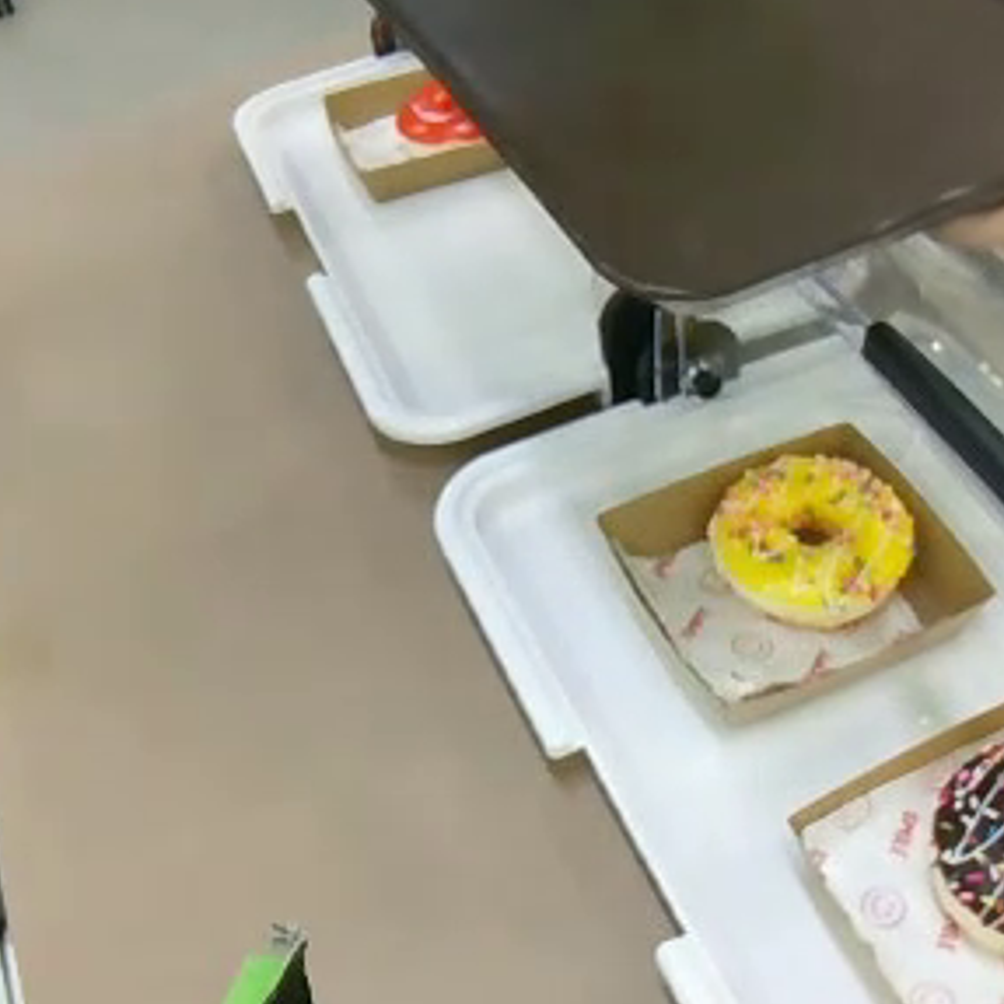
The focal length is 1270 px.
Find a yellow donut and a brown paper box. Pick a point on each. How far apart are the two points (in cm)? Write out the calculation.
Yellow donut: at (813, 533), depth ≈ 59.2 cm
Brown paper box: at (655, 522), depth ≈ 60.8 cm
Difference in the image plane ≈ 7.4 cm
Depth difference = 60.8 - 59.2 = 1.6 cm
Total distance = √(difference in the image plane² + depth difference²) = √(7.4² + 1.6²) = 7.6 cm
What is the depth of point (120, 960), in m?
0.503
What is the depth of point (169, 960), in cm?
50.3
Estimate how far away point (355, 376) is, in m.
0.685
